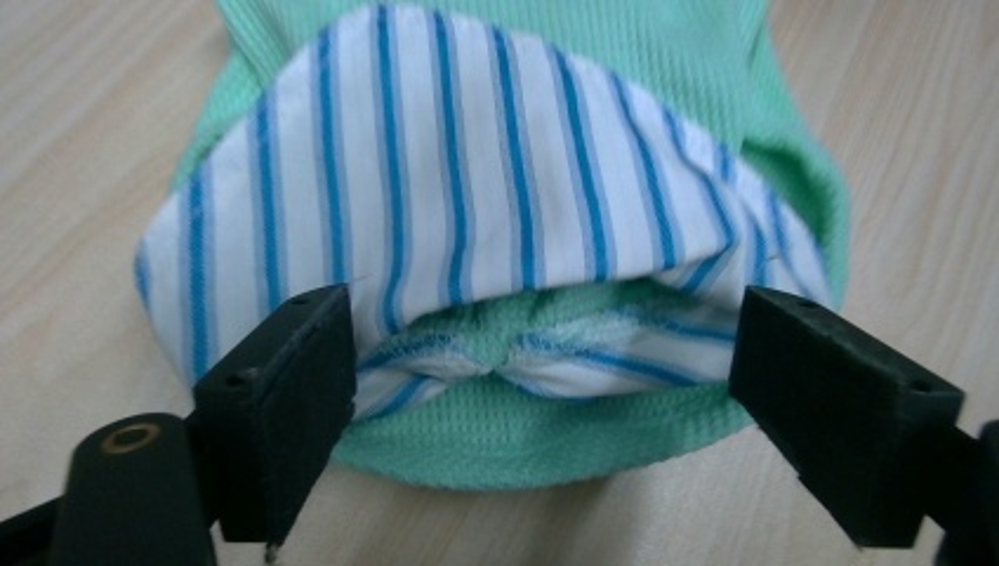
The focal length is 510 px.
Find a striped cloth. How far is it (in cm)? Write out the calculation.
Location: (453, 170)
Opposite edges: (147, 231), (760, 178)
Size in pixels = sqrt((760 - 147)**2 + (231 - 178)**2) = 615 px
Physical size ~ 11.8 cm
Depth = focal length * physical size / size in pixels = 510 * 11.8 / 615 = 9.8 cm
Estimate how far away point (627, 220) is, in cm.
9.2
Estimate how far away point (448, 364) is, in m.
0.096
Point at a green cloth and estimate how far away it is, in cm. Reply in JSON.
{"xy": [491, 439], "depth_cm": 10.2}
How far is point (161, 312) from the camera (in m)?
0.096
